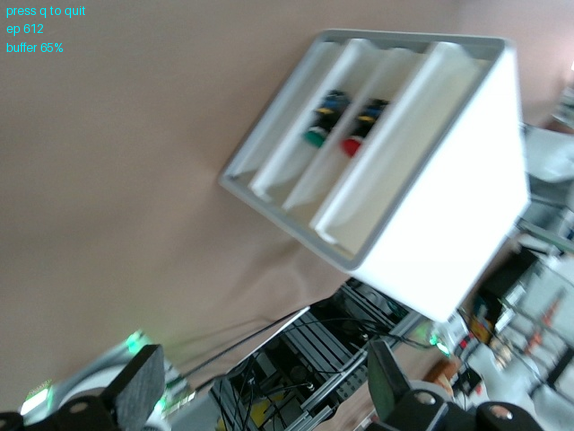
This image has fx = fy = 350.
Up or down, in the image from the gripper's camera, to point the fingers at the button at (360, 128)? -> up
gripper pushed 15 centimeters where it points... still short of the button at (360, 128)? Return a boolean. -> true
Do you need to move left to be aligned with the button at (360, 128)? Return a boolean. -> false
